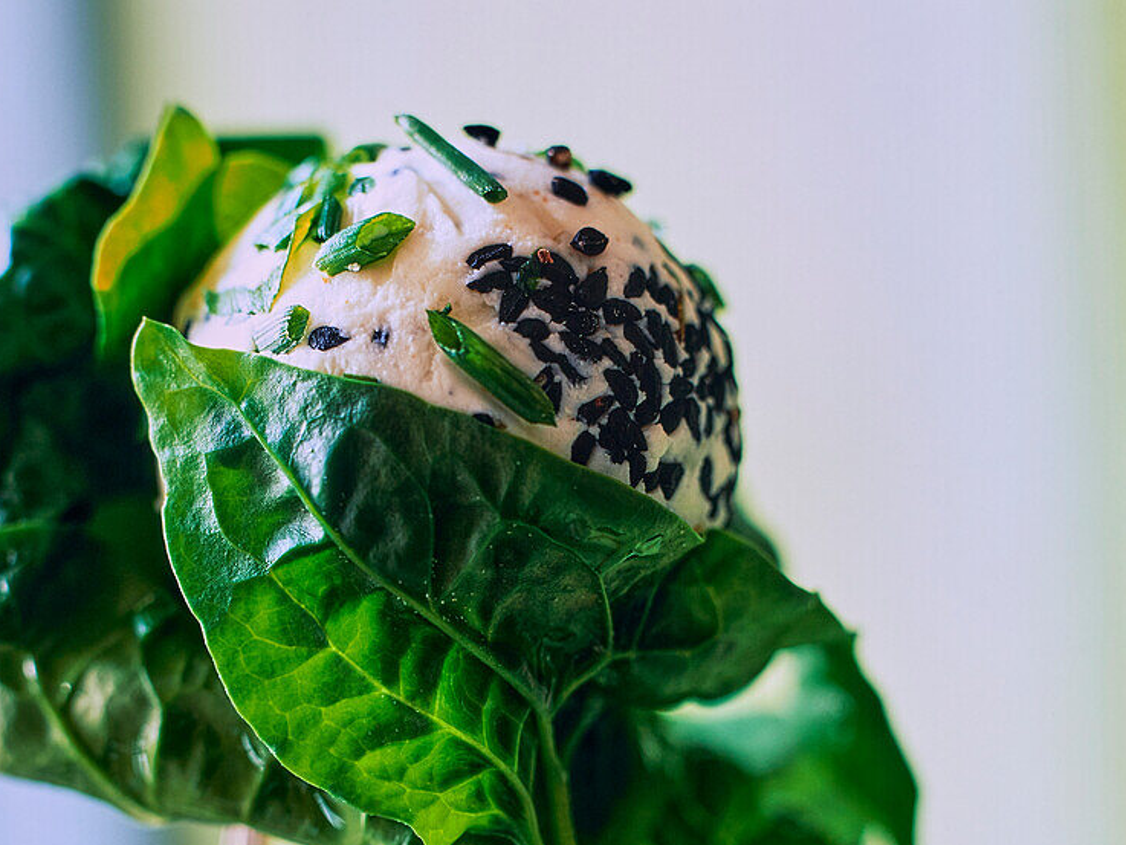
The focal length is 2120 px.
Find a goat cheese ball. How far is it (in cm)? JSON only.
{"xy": [511, 298], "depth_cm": 14.7}
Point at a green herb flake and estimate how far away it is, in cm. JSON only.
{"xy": [489, 369], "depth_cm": 14.4}
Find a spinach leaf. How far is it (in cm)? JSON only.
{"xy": [391, 585], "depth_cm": 13.9}
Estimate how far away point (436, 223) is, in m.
0.15
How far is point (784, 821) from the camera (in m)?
0.19
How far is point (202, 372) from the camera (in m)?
0.14
